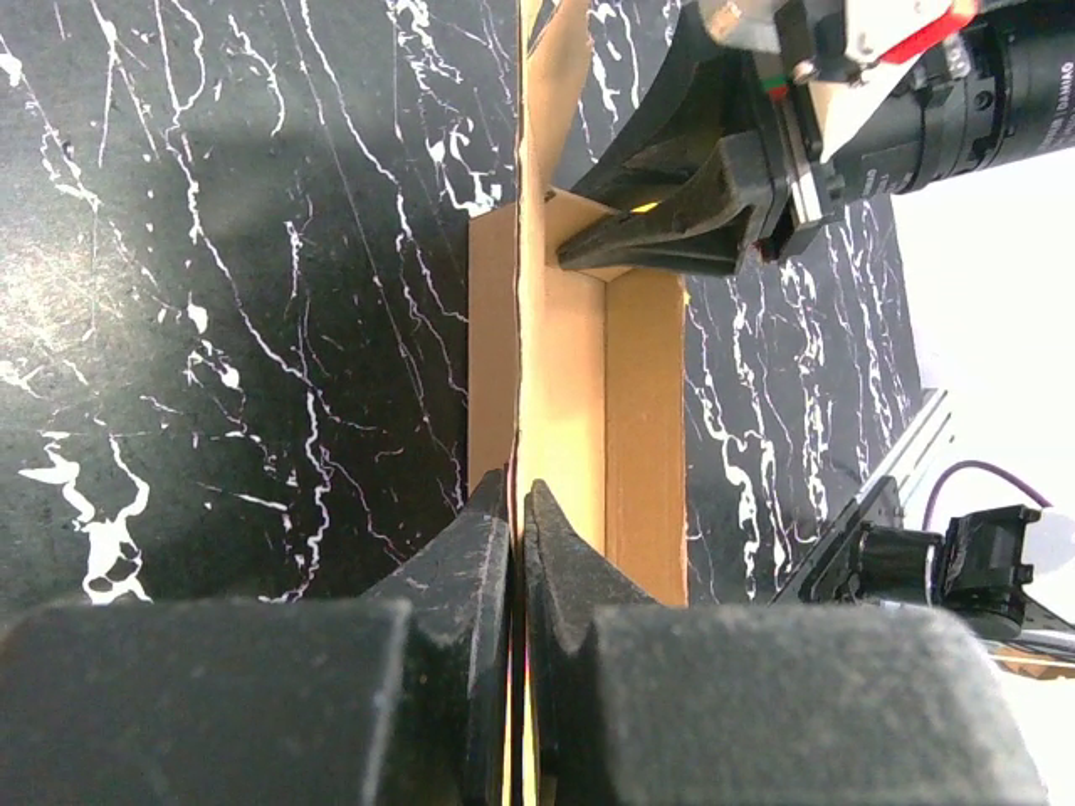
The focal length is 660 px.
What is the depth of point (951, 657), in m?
0.03
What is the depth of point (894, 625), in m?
0.03
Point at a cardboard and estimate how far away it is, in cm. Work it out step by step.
Pixel: (576, 351)
Opposite edges: (471, 303), (685, 302)
Size in pixels = √((685 − 471)² + (303 − 302)²) = 214 px
True size ≈ 10.3 cm
Depth = focal length × true size ÷ size in pixels = 660 × 10.3 ÷ 214 = 31.8 cm
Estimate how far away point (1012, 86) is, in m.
0.20
